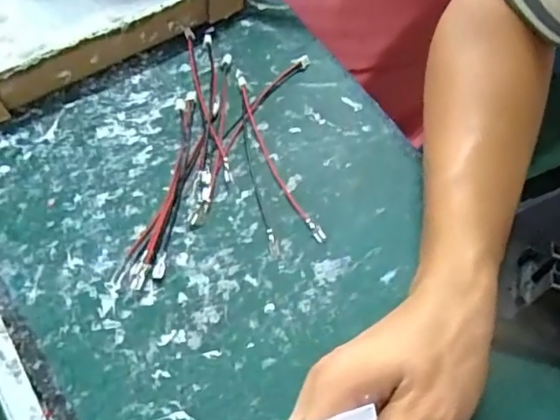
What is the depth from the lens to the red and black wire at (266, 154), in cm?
36.8
